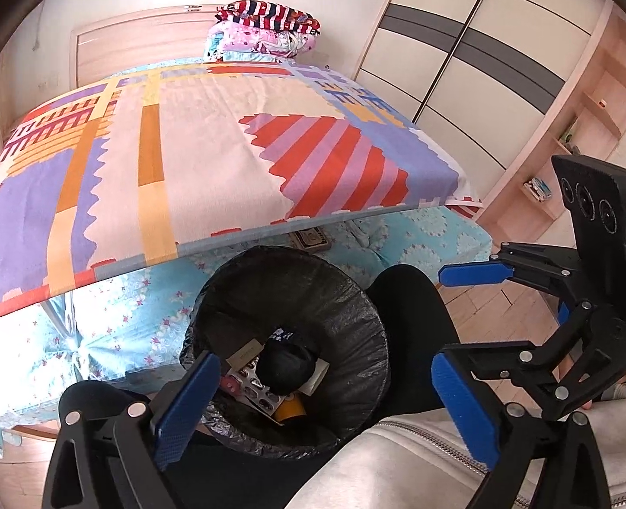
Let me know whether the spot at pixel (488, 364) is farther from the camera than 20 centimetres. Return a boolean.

false

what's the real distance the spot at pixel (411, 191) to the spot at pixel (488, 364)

~27.9 centimetres

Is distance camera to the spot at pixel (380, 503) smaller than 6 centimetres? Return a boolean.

false

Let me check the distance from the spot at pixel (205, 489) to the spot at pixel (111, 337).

~29.7 centimetres

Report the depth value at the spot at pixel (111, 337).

~33.3 centimetres

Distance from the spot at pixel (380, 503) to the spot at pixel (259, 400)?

~26.1 centimetres

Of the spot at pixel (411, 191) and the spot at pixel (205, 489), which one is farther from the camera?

the spot at pixel (411, 191)

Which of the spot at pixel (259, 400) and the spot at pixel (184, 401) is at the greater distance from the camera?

the spot at pixel (259, 400)

